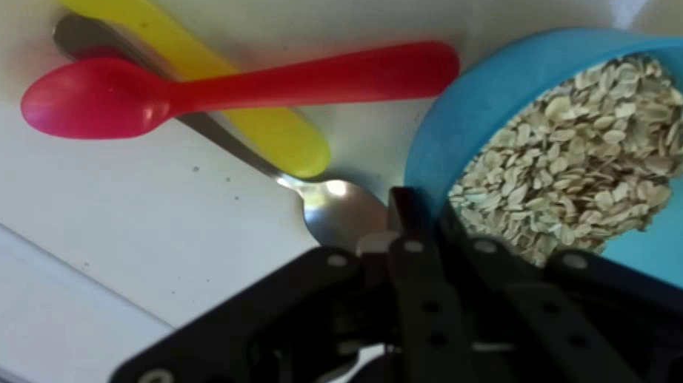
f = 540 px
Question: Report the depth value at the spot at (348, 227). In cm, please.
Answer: 22.8

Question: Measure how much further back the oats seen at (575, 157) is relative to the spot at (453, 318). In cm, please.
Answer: 10.6

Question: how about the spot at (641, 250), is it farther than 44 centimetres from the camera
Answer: Nope

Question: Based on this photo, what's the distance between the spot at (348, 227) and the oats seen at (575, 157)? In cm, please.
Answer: 9.1

